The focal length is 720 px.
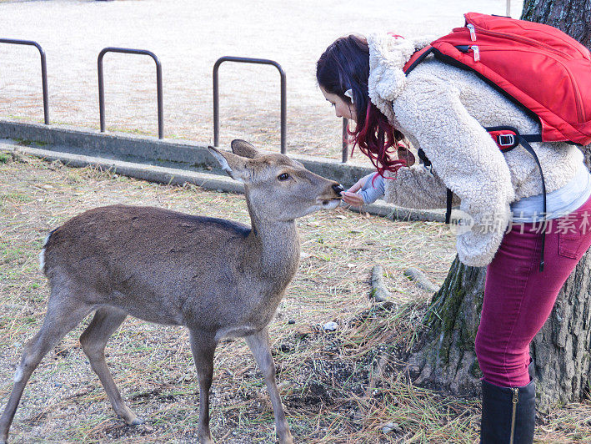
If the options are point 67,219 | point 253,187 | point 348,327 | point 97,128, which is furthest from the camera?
point 97,128

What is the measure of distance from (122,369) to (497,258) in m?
2.41

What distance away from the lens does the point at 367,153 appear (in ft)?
9.58

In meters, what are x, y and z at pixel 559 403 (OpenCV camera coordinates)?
(1.37, 0.94, 3.76)

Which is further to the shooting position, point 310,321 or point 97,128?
point 97,128

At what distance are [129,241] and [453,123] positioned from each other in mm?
1936

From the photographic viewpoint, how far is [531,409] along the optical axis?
9.46 ft

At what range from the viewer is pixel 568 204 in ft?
8.67

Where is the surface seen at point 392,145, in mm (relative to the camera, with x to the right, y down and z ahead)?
(377, -297, 2821)

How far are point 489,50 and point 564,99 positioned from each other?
0.31m

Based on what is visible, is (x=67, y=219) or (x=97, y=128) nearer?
(x=67, y=219)

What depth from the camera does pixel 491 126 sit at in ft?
8.48

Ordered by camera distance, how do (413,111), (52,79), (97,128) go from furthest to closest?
(52,79), (97,128), (413,111)

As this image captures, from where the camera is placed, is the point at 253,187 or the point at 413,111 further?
the point at 253,187

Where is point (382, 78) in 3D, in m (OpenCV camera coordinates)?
(0.31, -0.50, 2.56)

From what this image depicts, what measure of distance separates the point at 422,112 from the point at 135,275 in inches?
72.4

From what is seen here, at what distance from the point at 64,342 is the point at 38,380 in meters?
0.44

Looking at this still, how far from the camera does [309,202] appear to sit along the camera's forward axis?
137 inches

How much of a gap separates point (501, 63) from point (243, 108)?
851 centimetres

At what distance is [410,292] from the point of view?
4971mm

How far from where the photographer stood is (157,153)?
27.2 feet

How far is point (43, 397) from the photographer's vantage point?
155 inches

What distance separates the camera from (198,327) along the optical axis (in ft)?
11.7
